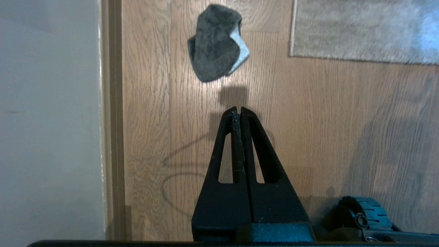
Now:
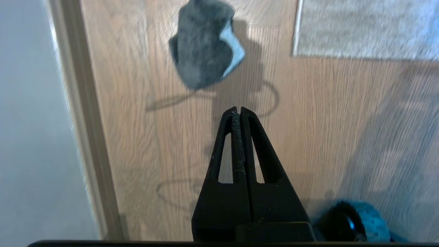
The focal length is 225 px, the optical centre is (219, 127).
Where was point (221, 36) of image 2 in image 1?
[231, 36]
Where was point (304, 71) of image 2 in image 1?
[299, 70]
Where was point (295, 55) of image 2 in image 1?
[291, 55]
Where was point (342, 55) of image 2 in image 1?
[331, 56]
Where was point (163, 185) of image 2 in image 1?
[171, 176]
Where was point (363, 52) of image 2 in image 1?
[349, 54]
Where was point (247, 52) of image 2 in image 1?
[252, 52]
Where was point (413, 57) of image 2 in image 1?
[391, 60]
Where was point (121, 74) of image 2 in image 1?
[145, 68]
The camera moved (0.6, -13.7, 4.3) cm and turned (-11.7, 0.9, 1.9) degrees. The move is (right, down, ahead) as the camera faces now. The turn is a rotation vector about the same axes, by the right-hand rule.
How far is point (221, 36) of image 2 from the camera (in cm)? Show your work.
Same point in image 1: (231, 36)
Lens distortion: small
With the camera's turn undone = (231, 36) rotated by (11.7, -0.9, -1.9) degrees = (224, -23)
Shift in y = -23 - 36 = -59 px
Pixels from centre = -23 - 127 = -150 px
Depth = (focal length * move down - pixels from centre * move ahead) / shift = (225 * (-13.7) - (-150) * 4.3) / (-59) = (-3082.5 - (-645)) / (-59) = -2437.5 / (-59) = 41.3 cm
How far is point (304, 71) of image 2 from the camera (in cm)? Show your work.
Same point in image 1: (299, 70)
Lens distortion: small
With the camera's turn undone = (299, 70) rotated by (11.7, -0.9, -1.9) degrees = (298, 15)
Shift in y = 15 - 71 = -56 px
Pixels from centre = 15 - 127 = -112 px
Depth = (focal length * move down - pixels from centre * move ahead) / shift = (225 * (-13.7) - (-112) * 4.3) / (-56) = (-3082.5 - (-481.6)) / (-56) = -2600.9 / (-56) = 46.4 cm
